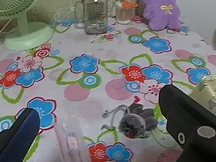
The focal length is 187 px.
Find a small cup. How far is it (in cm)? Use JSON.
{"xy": [124, 13], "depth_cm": 63.3}
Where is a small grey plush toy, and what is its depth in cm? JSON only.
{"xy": [134, 120], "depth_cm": 26.9}
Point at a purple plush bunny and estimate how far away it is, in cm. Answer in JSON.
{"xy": [159, 2], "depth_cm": 59.2}
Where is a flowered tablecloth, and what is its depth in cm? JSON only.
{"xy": [83, 87], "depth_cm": 38.3}
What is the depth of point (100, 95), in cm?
36.5
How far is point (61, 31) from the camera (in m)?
0.603
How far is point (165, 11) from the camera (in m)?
0.591
